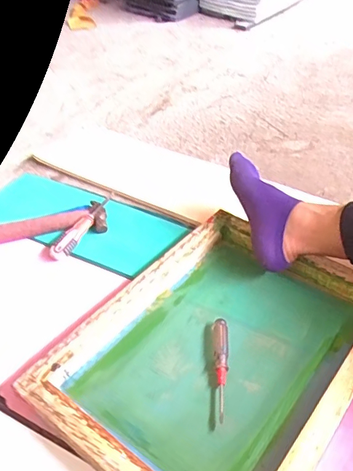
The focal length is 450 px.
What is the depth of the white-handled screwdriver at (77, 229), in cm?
86.4
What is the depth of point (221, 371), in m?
0.647
